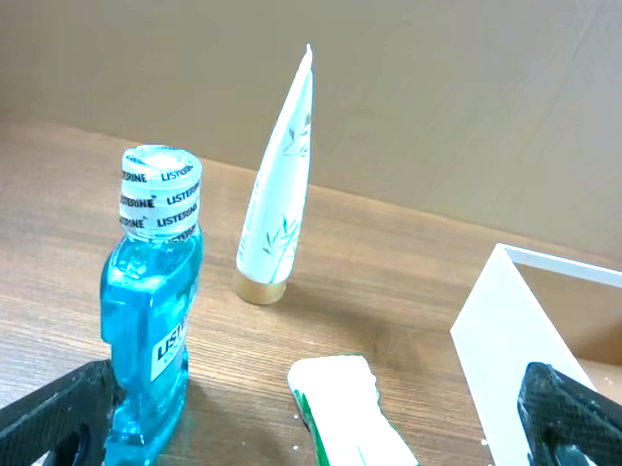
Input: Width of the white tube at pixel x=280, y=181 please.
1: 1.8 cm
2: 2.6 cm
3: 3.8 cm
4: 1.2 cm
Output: 3
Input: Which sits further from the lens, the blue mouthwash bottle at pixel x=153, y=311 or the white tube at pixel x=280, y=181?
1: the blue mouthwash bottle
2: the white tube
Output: 2
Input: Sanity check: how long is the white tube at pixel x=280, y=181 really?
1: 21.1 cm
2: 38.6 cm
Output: 1
